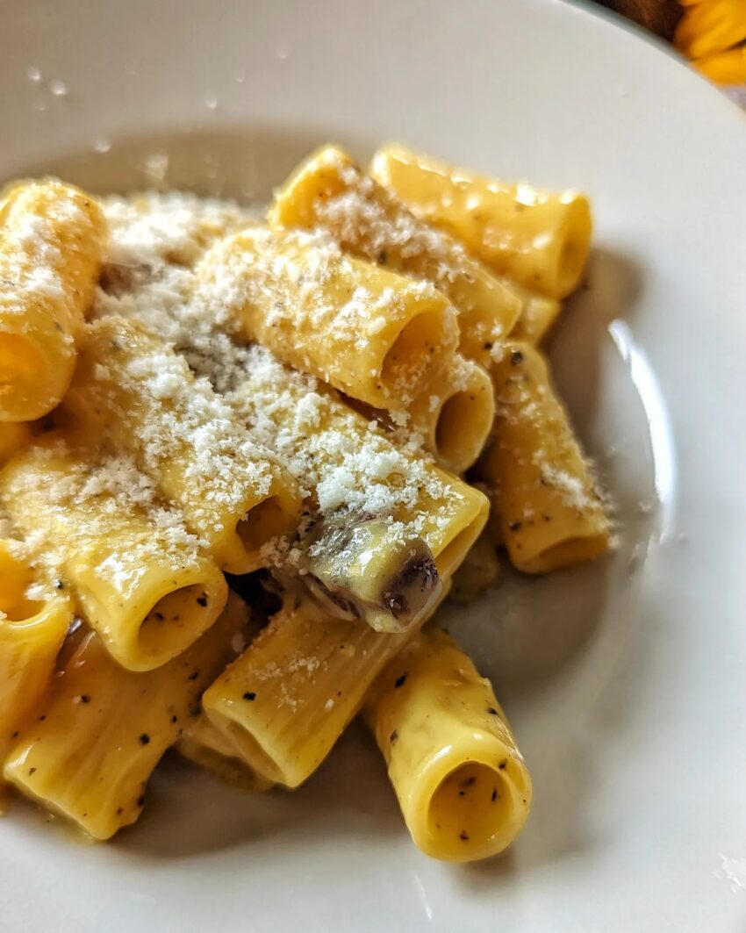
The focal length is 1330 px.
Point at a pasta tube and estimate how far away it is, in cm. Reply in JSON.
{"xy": [331, 313], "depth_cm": 19.9}
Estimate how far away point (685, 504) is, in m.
0.21
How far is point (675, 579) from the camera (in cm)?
20.8
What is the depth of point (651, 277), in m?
0.23
